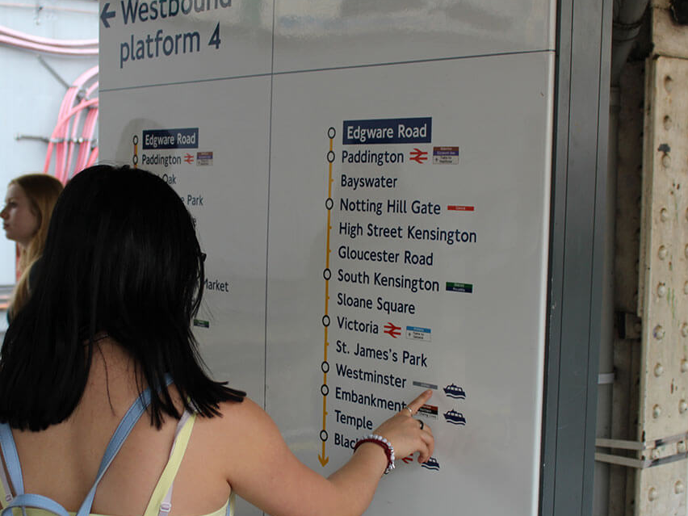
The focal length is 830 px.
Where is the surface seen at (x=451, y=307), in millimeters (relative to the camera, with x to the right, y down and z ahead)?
(222, 102, 1724)

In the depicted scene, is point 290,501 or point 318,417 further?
point 318,417

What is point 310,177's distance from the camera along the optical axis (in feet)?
6.51

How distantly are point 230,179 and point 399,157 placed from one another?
601mm

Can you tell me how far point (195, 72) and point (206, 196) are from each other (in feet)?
1.16

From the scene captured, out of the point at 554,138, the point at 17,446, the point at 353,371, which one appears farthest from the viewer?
the point at 353,371

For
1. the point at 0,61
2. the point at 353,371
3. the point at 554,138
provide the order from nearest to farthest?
1. the point at 554,138
2. the point at 353,371
3. the point at 0,61

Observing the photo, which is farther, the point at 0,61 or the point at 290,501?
the point at 0,61

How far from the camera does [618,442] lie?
231 centimetres

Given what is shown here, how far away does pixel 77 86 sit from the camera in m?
10.3

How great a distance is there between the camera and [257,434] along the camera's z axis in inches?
50.6

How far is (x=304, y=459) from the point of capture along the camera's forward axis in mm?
2068

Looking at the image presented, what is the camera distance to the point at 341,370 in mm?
1947

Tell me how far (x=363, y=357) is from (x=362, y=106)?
1.86 ft

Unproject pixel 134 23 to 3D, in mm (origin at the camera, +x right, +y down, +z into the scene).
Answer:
(-651, -730, 2539)

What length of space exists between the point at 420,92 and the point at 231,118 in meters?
0.65

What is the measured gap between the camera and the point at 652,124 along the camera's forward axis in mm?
2231

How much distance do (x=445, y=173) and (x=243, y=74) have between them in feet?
2.39

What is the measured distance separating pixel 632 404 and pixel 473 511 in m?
0.86

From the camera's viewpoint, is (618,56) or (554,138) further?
(618,56)

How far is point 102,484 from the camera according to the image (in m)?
1.19

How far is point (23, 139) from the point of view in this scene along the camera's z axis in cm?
1011

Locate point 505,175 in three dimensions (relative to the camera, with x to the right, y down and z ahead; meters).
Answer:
(0.31, -0.16, 1.62)
